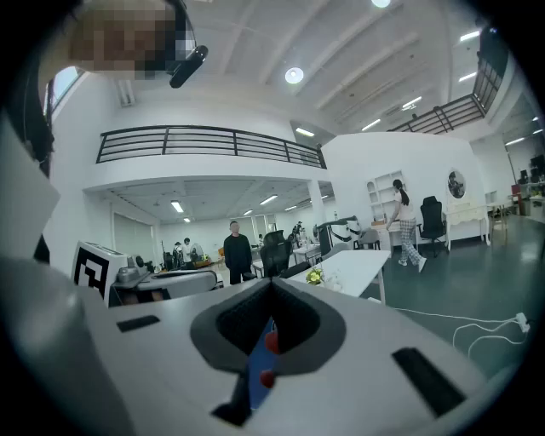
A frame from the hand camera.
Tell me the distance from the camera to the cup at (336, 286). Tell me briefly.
Approximately 2.1 feet.
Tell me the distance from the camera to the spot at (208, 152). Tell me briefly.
Approximately 7.7 feet.
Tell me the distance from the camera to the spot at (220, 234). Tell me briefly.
Approximately 19.8 feet.
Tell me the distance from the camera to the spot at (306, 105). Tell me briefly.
Approximately 13.9 feet.
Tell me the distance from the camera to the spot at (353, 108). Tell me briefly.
Approximately 13.9 feet.
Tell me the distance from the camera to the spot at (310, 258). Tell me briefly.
Approximately 11.1 feet.
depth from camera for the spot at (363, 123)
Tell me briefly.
Maybe 16.6 feet.
